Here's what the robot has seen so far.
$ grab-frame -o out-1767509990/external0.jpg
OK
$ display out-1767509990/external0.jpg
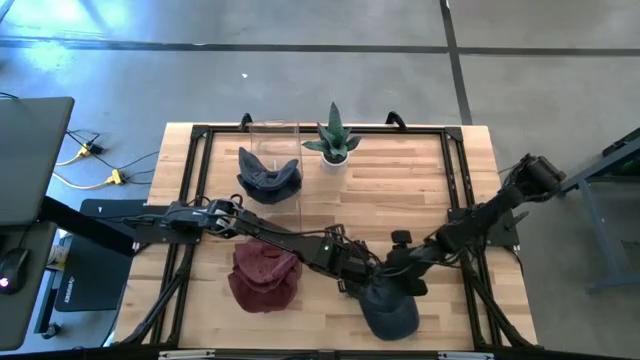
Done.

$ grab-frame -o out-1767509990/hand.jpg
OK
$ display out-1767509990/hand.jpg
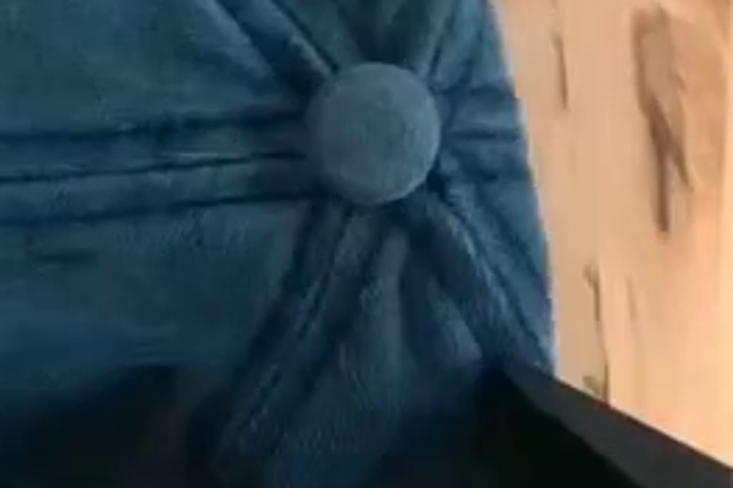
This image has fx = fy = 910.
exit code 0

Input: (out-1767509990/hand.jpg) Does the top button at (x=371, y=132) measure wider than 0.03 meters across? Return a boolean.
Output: False
